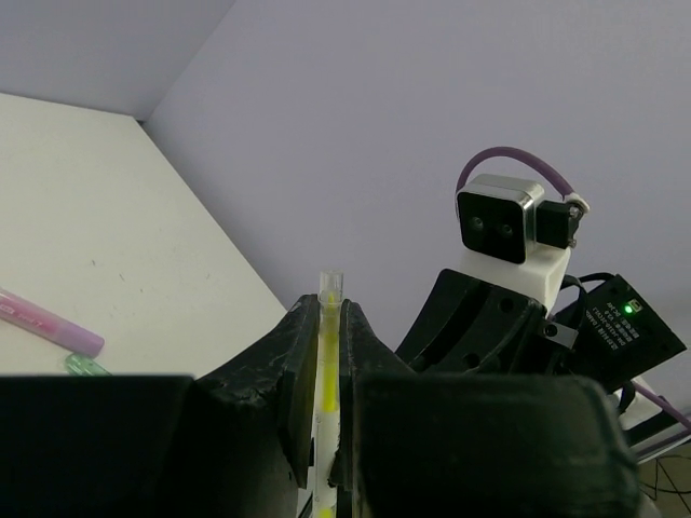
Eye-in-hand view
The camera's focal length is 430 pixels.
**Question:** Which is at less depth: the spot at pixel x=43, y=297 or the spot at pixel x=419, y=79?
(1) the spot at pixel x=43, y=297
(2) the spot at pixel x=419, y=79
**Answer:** 1

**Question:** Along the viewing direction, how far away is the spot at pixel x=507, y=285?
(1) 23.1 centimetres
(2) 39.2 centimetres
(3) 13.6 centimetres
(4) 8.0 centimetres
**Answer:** 1

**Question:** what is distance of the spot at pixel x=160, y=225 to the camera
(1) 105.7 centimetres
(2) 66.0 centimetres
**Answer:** 2

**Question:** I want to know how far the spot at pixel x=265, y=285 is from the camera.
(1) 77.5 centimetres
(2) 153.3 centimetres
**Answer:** 1

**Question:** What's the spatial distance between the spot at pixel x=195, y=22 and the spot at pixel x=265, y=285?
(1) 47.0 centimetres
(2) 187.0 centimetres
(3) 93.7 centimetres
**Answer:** 1

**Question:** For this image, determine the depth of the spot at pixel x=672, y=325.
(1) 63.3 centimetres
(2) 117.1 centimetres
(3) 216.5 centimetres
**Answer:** 1

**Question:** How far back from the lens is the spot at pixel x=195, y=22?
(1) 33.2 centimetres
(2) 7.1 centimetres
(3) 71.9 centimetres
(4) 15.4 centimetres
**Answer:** 3

